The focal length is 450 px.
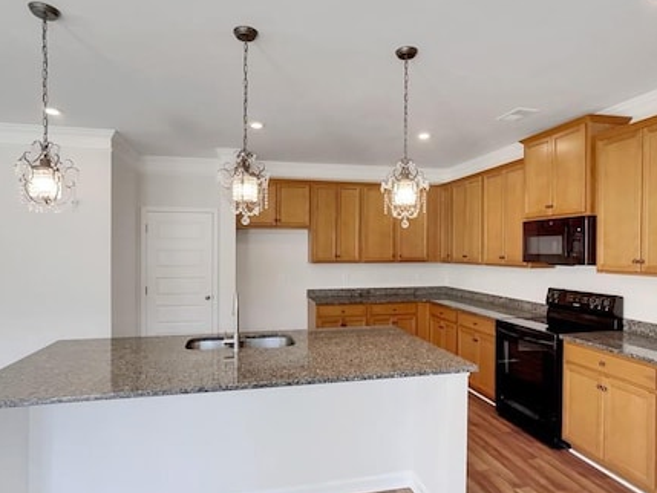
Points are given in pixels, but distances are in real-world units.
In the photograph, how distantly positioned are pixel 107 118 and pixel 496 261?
3874 millimetres

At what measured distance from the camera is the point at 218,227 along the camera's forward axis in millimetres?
5626

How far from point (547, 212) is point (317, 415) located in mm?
2590

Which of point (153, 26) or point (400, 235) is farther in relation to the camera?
point (400, 235)

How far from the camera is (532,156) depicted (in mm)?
3998

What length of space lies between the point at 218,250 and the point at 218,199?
2.00ft

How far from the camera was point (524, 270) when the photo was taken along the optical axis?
4576 mm

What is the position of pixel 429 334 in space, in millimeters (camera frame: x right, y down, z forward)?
(1268, 1104, 5456)

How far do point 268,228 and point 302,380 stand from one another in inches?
155

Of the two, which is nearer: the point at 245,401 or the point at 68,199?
the point at 245,401

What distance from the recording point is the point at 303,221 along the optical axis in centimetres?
560

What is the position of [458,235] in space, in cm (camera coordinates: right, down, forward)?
(161, -13, 542)

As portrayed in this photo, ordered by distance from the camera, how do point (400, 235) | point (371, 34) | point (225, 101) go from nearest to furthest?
point (371, 34) < point (225, 101) < point (400, 235)

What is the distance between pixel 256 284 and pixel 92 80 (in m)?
3.19

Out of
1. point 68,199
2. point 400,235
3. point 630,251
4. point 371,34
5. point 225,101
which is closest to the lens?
point 371,34

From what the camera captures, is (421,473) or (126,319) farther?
(126,319)

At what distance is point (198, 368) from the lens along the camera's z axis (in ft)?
7.40

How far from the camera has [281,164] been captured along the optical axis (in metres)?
5.70

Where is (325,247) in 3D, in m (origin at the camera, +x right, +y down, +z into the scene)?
(-0.02, 0.02, 5.66)

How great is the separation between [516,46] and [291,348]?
2.12 m

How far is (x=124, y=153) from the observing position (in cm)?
497

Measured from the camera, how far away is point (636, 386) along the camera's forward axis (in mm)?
2572

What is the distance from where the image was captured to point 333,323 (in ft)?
17.6
